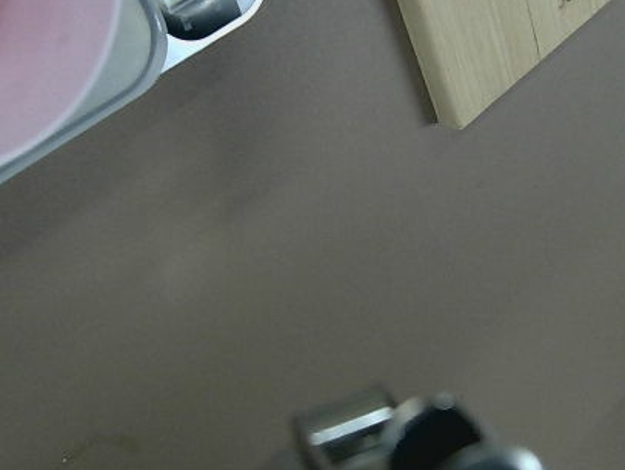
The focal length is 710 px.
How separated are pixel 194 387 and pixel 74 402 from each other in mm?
60

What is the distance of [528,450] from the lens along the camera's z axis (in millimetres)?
590

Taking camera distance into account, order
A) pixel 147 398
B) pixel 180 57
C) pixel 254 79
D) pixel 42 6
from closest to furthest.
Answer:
pixel 42 6
pixel 180 57
pixel 254 79
pixel 147 398

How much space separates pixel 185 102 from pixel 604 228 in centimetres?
35.8

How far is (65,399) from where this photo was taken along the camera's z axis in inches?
12.35

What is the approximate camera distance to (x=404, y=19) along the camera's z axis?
34.2cm

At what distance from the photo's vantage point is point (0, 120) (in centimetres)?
14.9

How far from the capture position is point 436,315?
44.8 centimetres

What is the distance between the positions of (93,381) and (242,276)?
0.083 meters

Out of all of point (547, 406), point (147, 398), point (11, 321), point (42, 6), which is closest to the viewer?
point (42, 6)

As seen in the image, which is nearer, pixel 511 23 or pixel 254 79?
pixel 254 79

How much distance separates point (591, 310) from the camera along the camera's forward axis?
562 mm

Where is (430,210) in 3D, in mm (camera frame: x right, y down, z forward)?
(67, -14, 408)

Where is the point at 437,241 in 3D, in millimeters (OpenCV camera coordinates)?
(74, 4, 422)

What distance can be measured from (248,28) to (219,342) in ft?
0.499

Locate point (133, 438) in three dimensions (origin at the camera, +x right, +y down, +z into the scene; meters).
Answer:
(-0.087, 0.099, 0.345)

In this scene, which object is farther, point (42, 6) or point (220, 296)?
point (220, 296)

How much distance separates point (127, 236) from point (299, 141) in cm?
9.2

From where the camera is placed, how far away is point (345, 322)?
1.318 feet

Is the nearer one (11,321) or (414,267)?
(11,321)

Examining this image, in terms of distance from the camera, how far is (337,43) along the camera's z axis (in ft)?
1.071

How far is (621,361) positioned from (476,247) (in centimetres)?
26.5

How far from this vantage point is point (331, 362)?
40.8 cm
